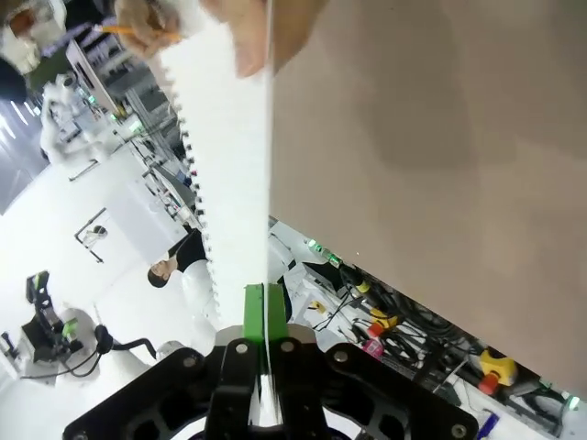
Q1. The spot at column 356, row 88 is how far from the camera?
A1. roughly 0.9 feet

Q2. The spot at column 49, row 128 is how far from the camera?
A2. roughly 5.2 feet

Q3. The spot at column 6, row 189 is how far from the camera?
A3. roughly 7.2 feet

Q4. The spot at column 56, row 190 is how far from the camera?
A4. roughly 7.1 feet

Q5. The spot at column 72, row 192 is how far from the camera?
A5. roughly 7.2 feet

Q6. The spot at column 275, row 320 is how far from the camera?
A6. roughly 0.4 feet

